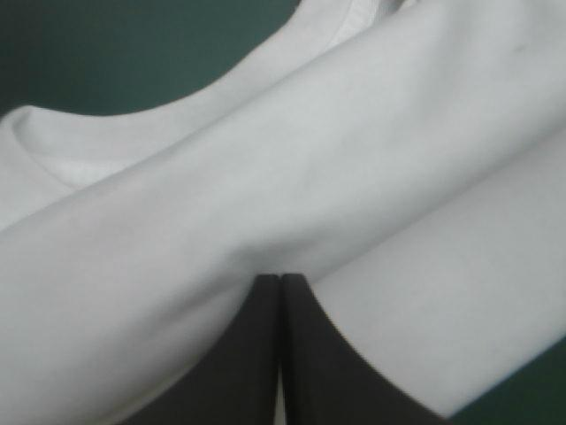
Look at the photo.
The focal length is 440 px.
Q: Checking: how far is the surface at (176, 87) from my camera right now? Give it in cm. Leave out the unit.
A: 15.5
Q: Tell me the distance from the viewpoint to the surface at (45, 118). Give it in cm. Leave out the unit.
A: 14.8
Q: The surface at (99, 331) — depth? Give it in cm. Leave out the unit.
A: 12.1
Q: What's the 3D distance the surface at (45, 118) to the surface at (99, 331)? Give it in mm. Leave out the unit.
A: 74
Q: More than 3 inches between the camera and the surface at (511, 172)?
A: yep
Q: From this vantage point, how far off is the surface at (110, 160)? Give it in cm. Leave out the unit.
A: 14.7
